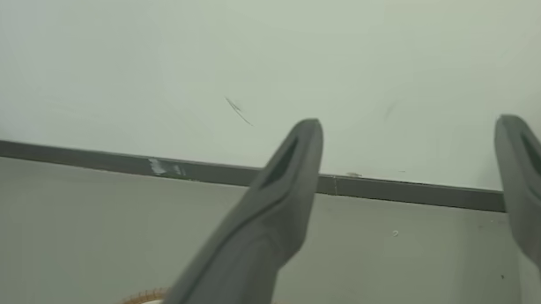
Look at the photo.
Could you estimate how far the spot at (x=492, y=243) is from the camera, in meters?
0.65
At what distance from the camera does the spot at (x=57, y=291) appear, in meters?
0.78
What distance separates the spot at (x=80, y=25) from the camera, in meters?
0.74
